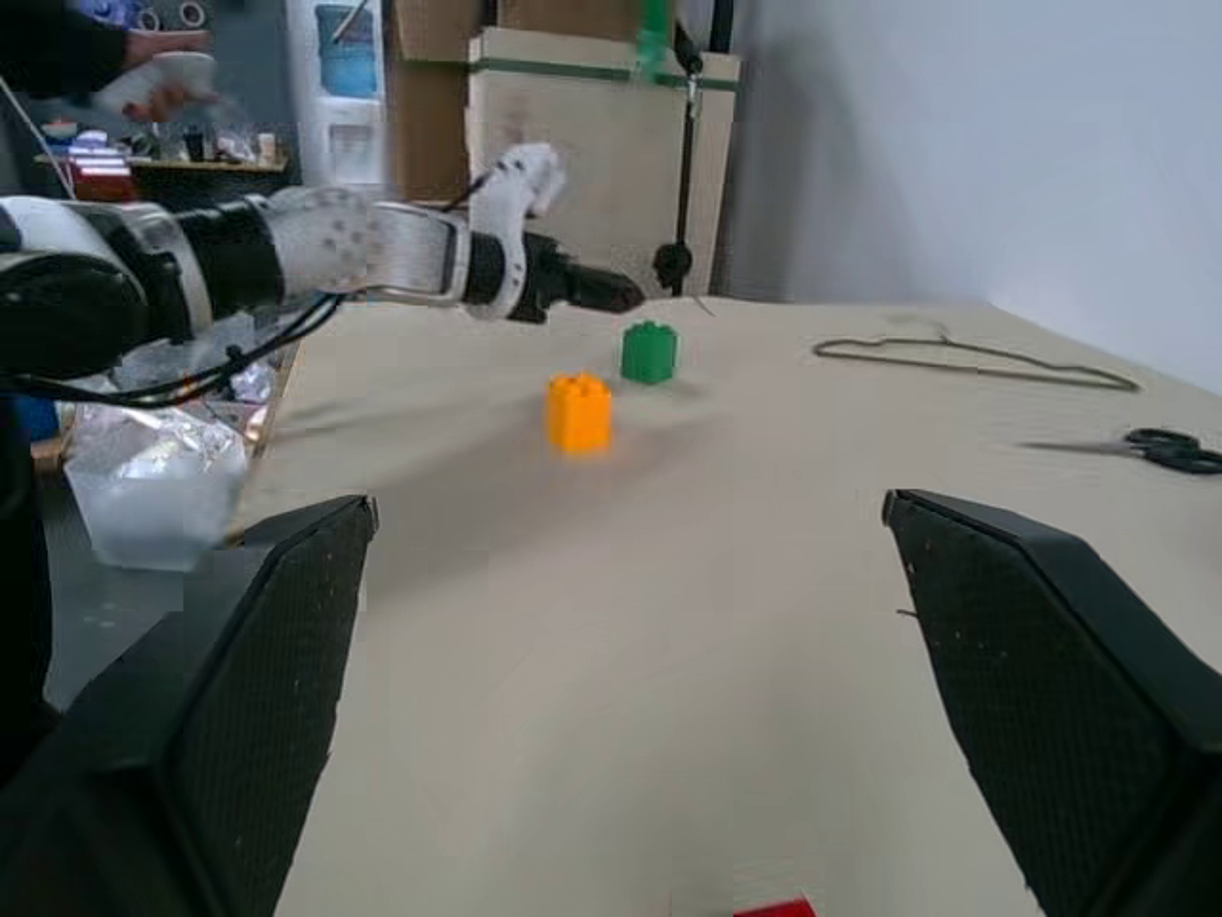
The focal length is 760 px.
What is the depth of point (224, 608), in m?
0.068
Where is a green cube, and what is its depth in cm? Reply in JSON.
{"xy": [652, 344], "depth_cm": 59.4}
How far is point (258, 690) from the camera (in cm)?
6.8
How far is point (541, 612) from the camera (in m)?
0.333
